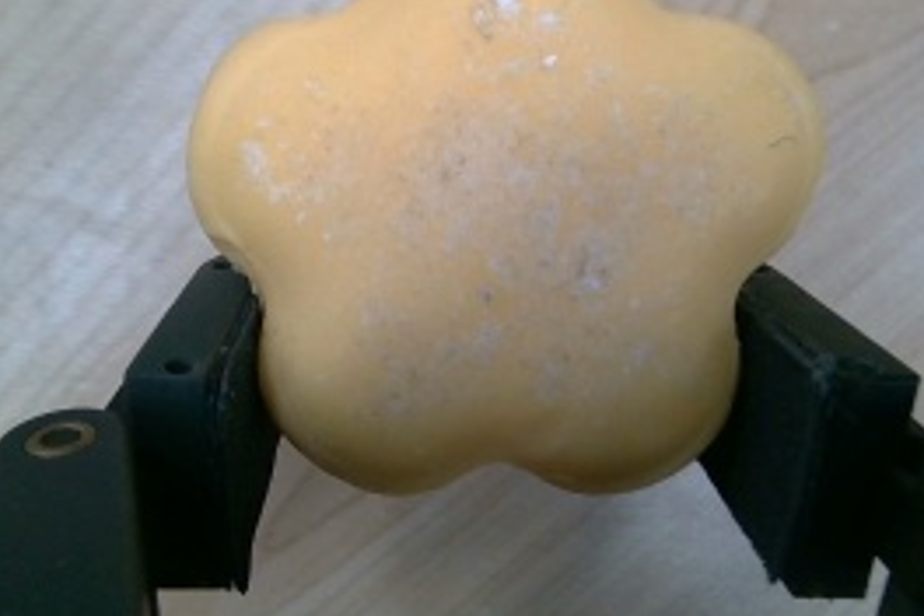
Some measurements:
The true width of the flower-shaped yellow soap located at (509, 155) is 6.4 centimeters.
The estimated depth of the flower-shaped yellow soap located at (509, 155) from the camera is 7.4 centimeters.
